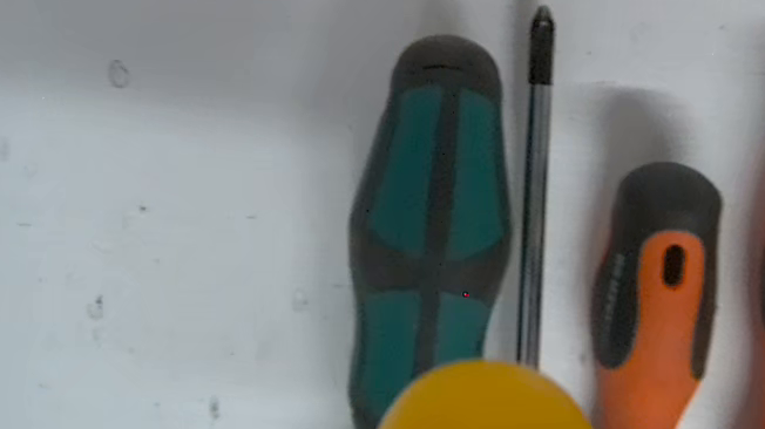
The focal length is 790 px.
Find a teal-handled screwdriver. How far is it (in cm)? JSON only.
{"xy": [427, 230], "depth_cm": 14.5}
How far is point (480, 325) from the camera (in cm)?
14.9
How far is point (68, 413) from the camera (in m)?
0.173
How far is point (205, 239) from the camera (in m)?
0.172
